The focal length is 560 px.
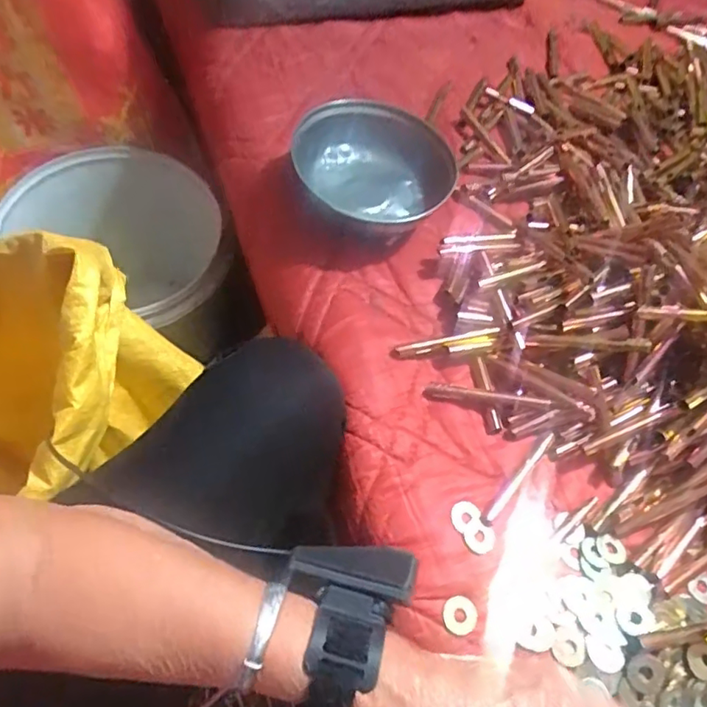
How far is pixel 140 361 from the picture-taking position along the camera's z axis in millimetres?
507

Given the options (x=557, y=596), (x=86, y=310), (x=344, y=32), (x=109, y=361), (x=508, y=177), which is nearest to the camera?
(x=557, y=596)

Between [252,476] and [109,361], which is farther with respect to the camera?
[109,361]

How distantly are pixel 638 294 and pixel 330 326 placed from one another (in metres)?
0.238

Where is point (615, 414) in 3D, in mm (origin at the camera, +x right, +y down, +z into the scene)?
(199, 46, 427)

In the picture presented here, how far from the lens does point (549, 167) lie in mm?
542

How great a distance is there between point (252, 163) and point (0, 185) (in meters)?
0.377

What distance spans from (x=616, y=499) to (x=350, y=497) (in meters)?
0.195

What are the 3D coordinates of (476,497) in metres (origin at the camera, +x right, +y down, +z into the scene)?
(0.086, 0.101, 0.396)

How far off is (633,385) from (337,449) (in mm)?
229

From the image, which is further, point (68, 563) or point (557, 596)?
point (557, 596)

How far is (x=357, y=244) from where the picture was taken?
477 mm

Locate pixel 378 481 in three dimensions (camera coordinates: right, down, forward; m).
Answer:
(0.018, 0.089, 0.391)

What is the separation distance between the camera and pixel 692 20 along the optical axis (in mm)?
774

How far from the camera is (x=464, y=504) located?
0.390m

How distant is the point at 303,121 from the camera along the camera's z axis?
49.0cm

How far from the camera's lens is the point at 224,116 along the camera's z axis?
59.2cm

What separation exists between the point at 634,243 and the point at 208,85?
46.4cm

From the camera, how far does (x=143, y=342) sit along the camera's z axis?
50.5cm

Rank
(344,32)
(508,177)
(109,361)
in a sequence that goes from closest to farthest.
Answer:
(109,361) < (508,177) < (344,32)

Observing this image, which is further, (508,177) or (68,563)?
(508,177)

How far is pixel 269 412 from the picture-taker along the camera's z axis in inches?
15.43

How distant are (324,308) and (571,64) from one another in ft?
1.562
